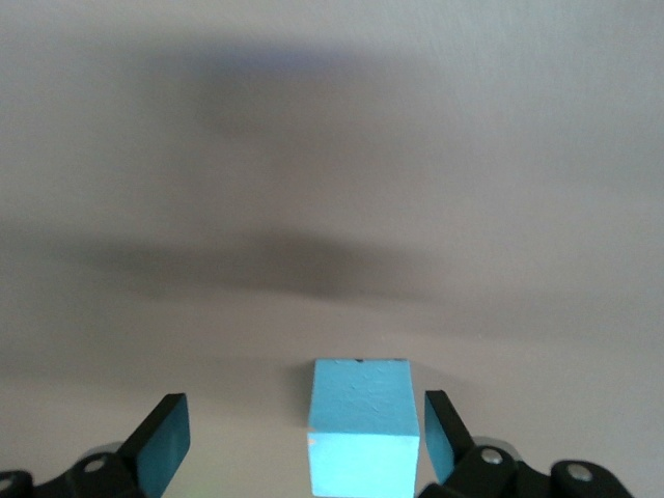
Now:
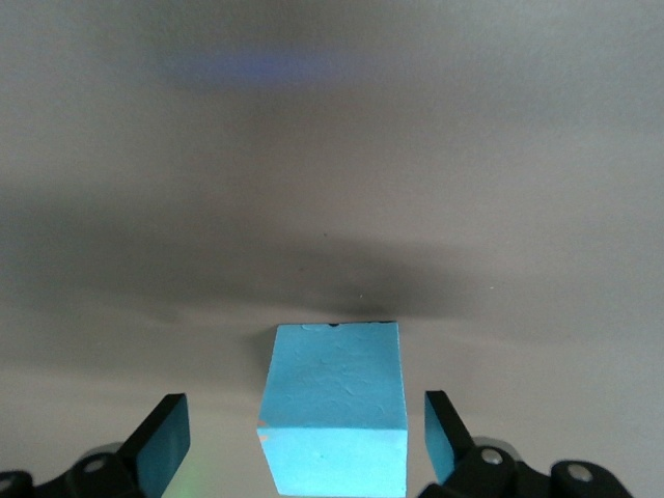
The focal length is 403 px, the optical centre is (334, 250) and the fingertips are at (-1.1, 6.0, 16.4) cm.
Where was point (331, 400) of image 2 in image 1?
[362, 415]
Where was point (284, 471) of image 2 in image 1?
[321, 472]
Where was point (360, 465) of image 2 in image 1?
[381, 467]
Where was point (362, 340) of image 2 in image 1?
[382, 372]
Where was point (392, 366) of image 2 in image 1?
[406, 391]
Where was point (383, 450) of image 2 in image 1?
[400, 454]
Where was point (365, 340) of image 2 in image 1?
[385, 373]
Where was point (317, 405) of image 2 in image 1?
[352, 417]
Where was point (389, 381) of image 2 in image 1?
[404, 402]
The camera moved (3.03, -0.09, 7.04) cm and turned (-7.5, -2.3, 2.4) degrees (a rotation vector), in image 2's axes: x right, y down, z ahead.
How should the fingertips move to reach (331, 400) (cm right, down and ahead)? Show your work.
Same point in image 1: (362, 415)
Lens distortion: small
Without the rotation = (362, 415) rotated by (7.5, 2.3, -2.4) degrees = (382, 355)
Disparity in x = 382 - 331 = 51 px
Pixels from centre = 382 - 334 = 48 px
Depth = (focal length * move right - pixels from centre * move ahead) / disparity = (403 * 3.03 - 48 * 7.04) / 51 = (1221.09 - 337.92) / 51 = 883.17 / 51 = 17.3 cm
Right of the camera = (x - centre x) * depth / focal length = (331 - 334) * 17.3 / 403 = -0.1 cm
Down from the camera = (y - centre y) * depth / focal length = (400 - 250) * 17.3 / 403 = 6.4 cm
Offset = (right, down, depth) - fingertips = (-0.1, 6.4, 17.3) - (-1.1, 6.0, 16.4) = (1.0, 0.4, 0.9) cm
Between the fingers? maybe
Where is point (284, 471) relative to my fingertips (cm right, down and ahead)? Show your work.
Same point in image 1: (321, 472)
Lens distortion: small
Without the rotation = (321, 472) rotated by (7.5, 2.3, -2.4) degrees = (345, 408)
Disparity in y = 408 - 471 = -63 px
Pixels from centre = 408 - 250 = 158 px
Depth = (focal length * move down - pixels from centre * move ahead) / disparity = (403 * (-0.09) - 158 * 7.04) / (-63) = (-36.27 - 1112.32) / (-63) = -1148.59 / (-63) = 18.2 cm
Right of the camera = (x - centre x) * depth / focal length = (284 - 334) * 18.2 / 403 = -2.3 cm
Down from the camera = (y - centre y) * depth / focal length = (471 - 250) * 18.2 / 403 = 10.0 cm
Offset = (right, down, depth) - fingertips = (-2.3, 10.0, 18.2) - (-1.1, 6.0, 16.4) = (-1.2, 4.0, 1.8) cm
Between the fingers? no
